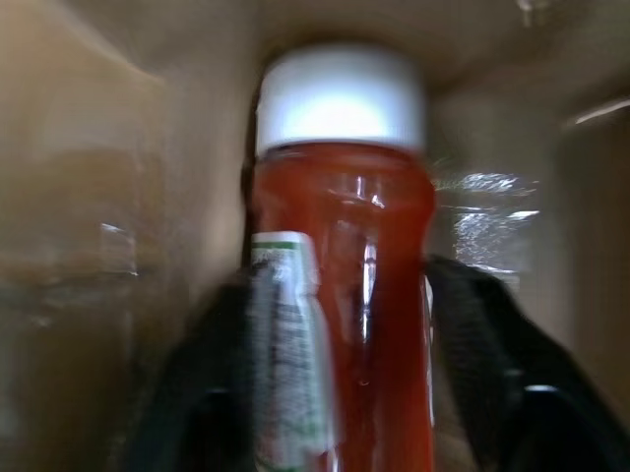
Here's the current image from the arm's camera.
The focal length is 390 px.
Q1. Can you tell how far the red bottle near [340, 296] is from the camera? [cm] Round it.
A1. About 9 cm

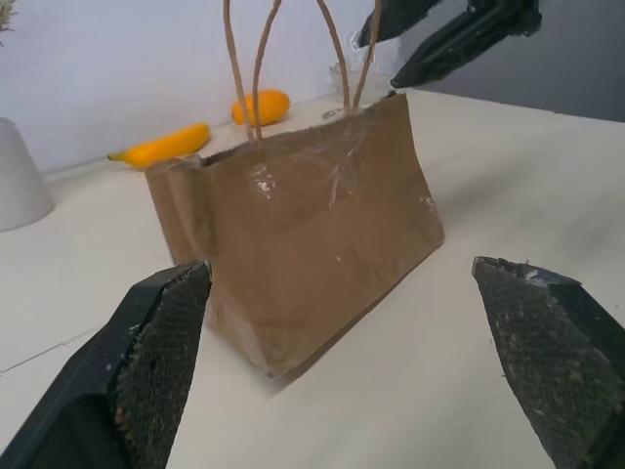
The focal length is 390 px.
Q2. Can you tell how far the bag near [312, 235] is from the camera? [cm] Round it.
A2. About 25 cm

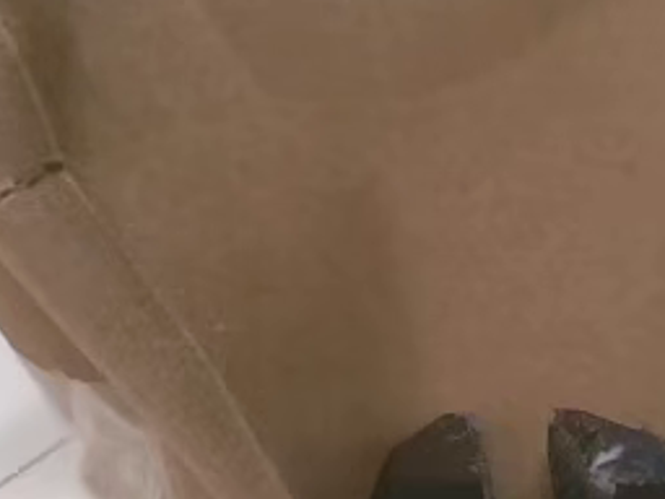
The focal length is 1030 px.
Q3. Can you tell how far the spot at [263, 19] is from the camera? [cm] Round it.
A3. About 10 cm

